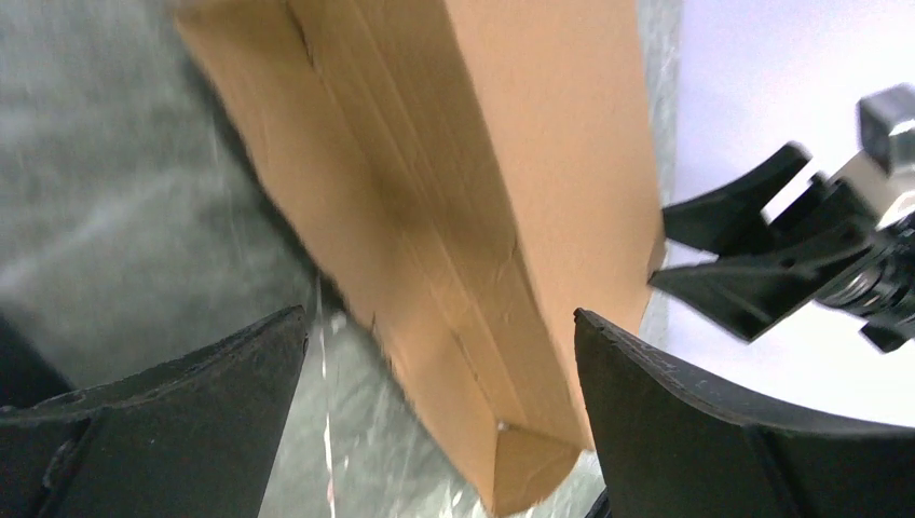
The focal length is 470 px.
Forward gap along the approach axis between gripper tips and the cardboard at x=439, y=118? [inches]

Around 2.1 inches forward.

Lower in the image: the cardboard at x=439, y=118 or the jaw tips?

The jaw tips are lower in the image.

